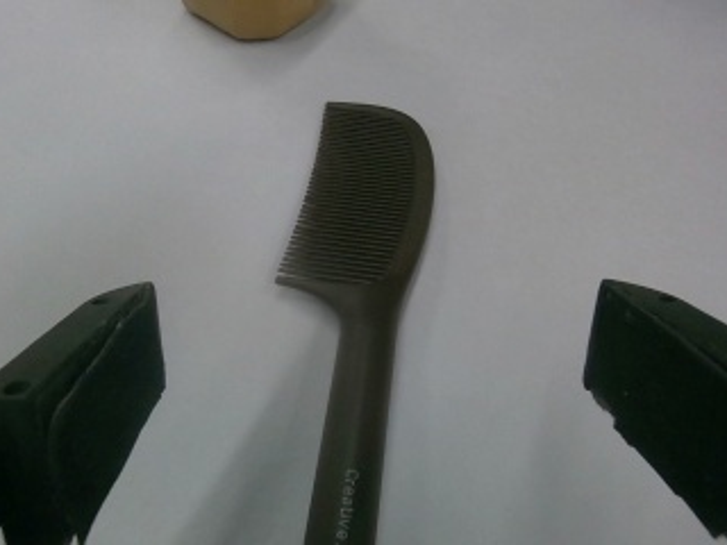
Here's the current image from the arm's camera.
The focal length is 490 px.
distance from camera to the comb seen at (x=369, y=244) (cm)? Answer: Around 18.8 centimetres.
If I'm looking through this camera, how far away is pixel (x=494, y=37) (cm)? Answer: Somewhere near 28.2 centimetres.
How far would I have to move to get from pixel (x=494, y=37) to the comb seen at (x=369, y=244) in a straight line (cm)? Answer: Approximately 16.9 centimetres.
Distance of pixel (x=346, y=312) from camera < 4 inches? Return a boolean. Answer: false
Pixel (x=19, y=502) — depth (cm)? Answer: Somewhere near 6.0 centimetres.
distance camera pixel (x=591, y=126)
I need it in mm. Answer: Approximately 253 millimetres.
